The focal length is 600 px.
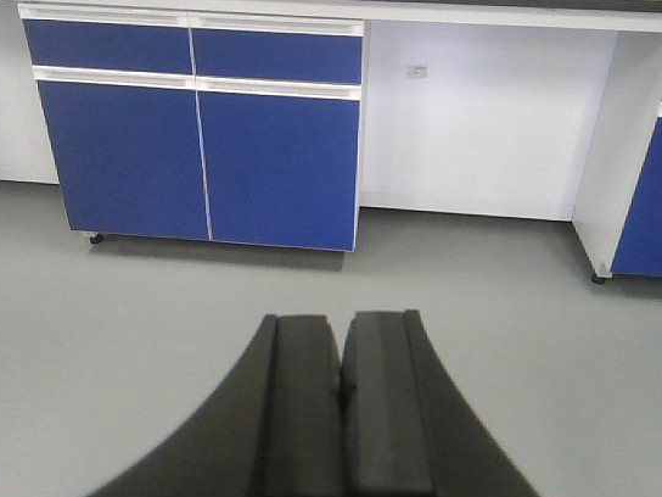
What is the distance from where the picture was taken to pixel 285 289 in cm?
157.8

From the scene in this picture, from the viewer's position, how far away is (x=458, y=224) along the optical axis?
186.5 cm

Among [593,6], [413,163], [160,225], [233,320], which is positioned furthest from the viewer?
[413,163]

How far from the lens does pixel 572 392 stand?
1300mm

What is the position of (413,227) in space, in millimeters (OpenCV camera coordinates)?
(253, -65, 1847)

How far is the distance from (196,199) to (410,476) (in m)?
1.511

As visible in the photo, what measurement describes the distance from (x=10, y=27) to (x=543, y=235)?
1.658 meters

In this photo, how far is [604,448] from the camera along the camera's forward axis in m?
1.181

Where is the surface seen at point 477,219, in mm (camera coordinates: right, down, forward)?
(461, -90, 1887)

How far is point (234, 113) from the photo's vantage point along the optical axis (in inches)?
55.37

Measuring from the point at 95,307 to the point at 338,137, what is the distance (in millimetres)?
721

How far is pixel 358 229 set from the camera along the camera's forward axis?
71.96 inches

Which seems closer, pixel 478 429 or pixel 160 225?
pixel 478 429

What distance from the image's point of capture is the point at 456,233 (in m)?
1.825

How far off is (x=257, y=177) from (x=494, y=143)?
2.368 feet

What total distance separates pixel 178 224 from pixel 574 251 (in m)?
1.123

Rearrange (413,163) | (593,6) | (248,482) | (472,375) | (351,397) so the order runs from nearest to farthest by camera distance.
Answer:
1. (248,482)
2. (351,397)
3. (593,6)
4. (472,375)
5. (413,163)

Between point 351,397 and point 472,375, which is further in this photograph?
point 472,375

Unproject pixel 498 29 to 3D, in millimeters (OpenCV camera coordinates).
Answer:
(445, -581, 1569)

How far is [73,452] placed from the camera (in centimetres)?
114.6

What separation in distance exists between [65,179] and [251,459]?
1624mm

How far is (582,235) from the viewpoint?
175.3 centimetres
